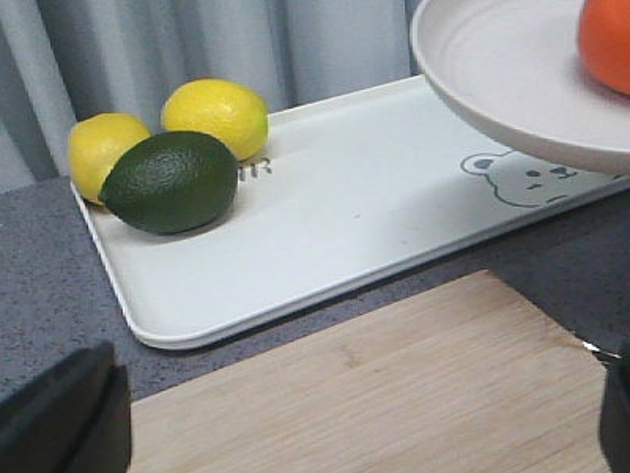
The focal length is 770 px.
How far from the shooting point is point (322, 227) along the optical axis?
0.500 metres

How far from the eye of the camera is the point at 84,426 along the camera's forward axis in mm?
94

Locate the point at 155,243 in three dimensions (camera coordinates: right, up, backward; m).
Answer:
(-0.103, -0.004, -0.508)

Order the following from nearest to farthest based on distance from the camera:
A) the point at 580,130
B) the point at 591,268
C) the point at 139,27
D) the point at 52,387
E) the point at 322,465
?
the point at 52,387
the point at 322,465
the point at 580,130
the point at 591,268
the point at 139,27

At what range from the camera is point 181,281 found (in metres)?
0.465

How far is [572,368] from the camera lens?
1.116 ft

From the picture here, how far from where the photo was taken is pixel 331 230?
0.495 m

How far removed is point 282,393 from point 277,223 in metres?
0.180

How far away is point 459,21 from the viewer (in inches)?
16.10

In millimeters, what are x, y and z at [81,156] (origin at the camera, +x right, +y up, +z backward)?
(-157, 54, -532)

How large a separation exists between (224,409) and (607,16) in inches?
9.55

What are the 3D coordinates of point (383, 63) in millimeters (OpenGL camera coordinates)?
(65, 163, -720)

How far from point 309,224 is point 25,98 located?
0.863 ft

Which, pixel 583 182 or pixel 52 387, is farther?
pixel 583 182

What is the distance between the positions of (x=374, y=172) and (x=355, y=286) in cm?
15.1

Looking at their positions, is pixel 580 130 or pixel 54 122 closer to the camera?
pixel 580 130

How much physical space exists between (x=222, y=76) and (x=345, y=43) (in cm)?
11.9

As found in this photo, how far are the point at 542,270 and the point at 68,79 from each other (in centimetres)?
40.3

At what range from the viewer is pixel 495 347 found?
1.177 ft

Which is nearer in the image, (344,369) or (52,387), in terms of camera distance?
(52,387)

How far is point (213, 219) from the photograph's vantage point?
20.61 inches

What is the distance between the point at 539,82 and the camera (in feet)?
1.237

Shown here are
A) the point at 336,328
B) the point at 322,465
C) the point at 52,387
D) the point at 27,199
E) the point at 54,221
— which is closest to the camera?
the point at 52,387
